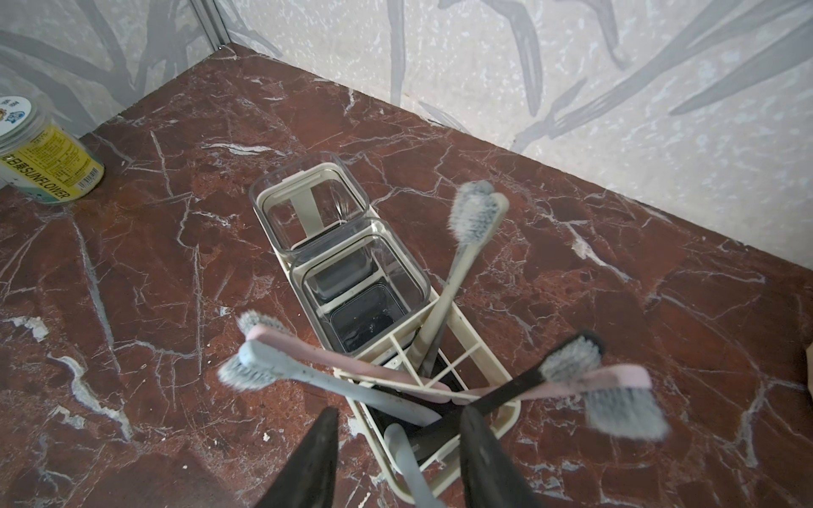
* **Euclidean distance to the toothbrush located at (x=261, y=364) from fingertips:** 2.2 inches.
